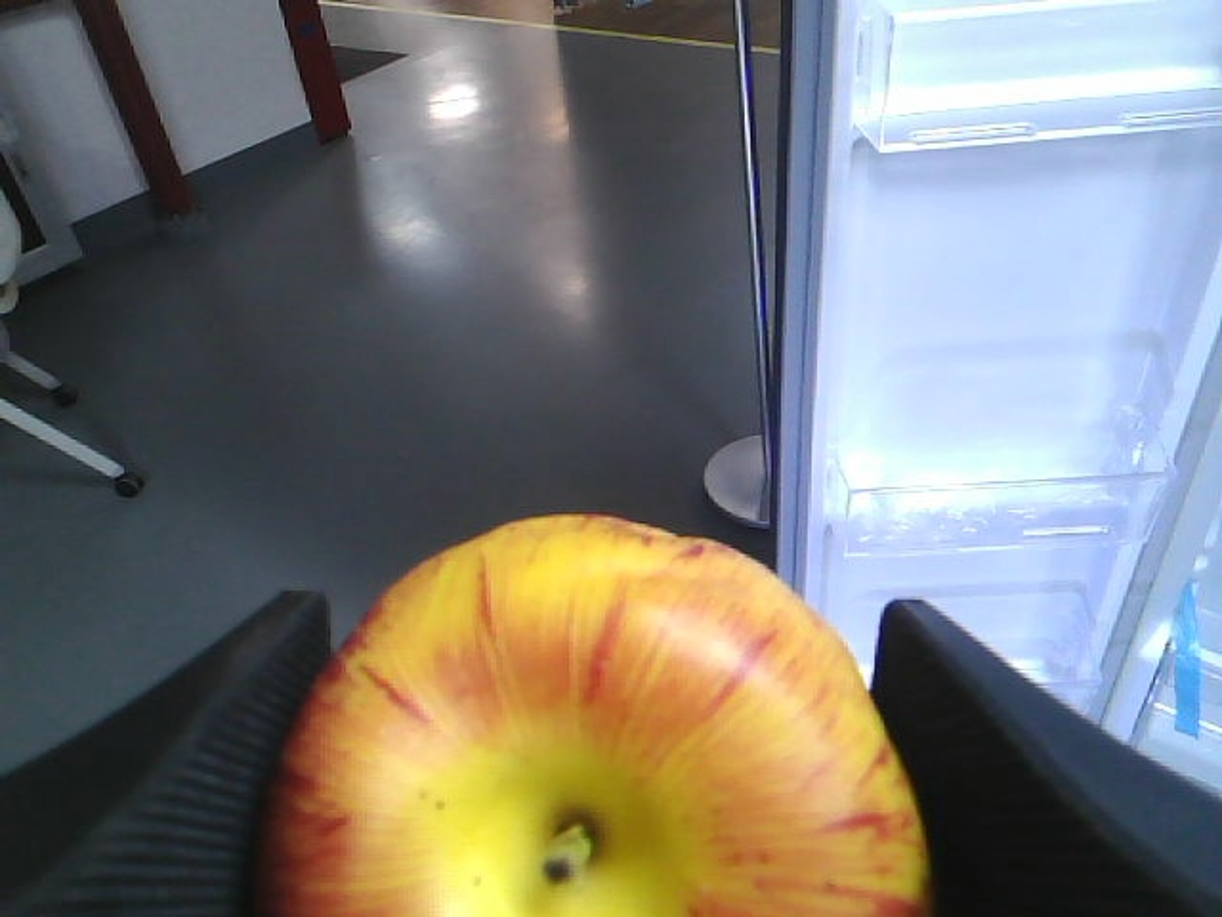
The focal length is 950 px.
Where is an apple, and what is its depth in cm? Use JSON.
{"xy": [594, 652], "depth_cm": 8.8}
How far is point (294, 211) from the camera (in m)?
3.339
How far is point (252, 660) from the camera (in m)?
0.090
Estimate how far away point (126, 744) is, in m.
0.077
